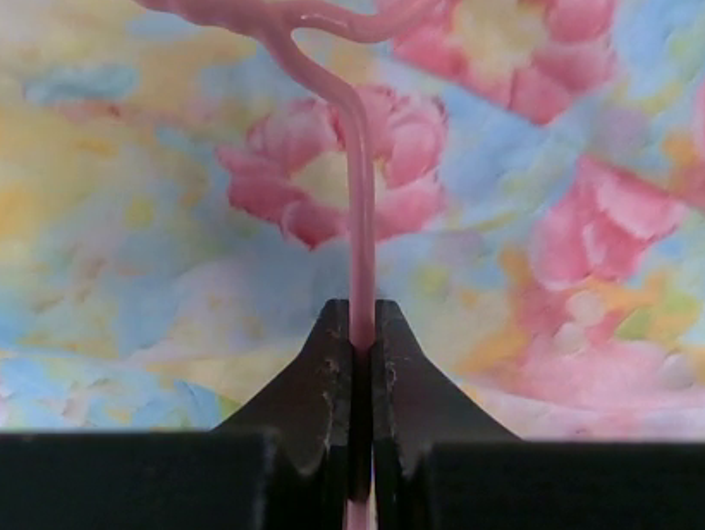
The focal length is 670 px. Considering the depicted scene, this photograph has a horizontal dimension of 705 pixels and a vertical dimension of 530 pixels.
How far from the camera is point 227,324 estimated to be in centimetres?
14.7

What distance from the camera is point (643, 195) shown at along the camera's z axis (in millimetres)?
144

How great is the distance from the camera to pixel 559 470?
34 mm

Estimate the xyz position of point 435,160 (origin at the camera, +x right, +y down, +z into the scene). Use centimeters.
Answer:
(1.7, -2.1, 13.7)

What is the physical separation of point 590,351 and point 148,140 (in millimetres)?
107

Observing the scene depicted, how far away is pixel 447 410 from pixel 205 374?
0.076 m

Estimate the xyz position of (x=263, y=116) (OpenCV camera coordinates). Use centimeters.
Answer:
(-1.7, -2.9, 13.1)

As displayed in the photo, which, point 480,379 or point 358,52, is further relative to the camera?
point 480,379

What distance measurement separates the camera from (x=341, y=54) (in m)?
0.129

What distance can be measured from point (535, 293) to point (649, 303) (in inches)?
1.02

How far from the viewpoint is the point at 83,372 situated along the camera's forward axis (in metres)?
0.150

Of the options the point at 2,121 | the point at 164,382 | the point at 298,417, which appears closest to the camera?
the point at 298,417

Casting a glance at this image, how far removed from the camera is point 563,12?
0.420ft

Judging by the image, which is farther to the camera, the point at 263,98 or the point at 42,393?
the point at 42,393

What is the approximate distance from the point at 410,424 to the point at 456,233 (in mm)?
70

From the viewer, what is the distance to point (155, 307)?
0.477ft

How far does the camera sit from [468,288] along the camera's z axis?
150 mm

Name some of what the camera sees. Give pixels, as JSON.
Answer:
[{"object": "hanger", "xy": [358, 217]}]
